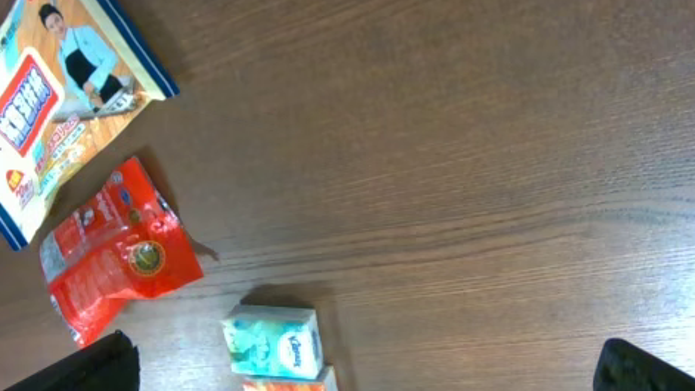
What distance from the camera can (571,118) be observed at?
28.7cm

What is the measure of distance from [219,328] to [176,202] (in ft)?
0.385

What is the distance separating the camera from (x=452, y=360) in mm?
363

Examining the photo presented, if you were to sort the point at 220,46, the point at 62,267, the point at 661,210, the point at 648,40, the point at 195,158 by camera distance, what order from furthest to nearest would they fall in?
the point at 62,267
the point at 195,158
the point at 220,46
the point at 661,210
the point at 648,40

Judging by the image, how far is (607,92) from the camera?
27.7 cm

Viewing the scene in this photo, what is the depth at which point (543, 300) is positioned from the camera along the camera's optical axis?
32.7 centimetres

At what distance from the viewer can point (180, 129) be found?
37.7cm

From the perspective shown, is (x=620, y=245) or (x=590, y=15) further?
(x=620, y=245)

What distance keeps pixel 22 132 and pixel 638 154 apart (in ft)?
1.484

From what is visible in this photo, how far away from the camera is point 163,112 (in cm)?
37.8

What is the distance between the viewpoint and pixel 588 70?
27.7cm

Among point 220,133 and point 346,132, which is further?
point 220,133

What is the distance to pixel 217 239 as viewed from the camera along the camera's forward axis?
398mm

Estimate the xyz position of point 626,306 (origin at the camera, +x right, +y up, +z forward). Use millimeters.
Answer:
(185, -73, 310)

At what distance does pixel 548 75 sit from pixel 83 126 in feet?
1.078

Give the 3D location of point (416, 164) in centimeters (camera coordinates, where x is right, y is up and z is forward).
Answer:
(4.8, 2.1, 32.6)

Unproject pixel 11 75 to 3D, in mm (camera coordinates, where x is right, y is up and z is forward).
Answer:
(-260, 92, 374)

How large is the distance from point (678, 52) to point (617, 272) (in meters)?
0.139

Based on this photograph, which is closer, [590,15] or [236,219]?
[590,15]

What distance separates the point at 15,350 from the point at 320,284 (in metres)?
0.378

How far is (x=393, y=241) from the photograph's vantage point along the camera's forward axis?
0.349m

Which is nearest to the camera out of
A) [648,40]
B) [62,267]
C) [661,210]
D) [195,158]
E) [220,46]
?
[648,40]

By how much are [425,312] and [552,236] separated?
108 mm
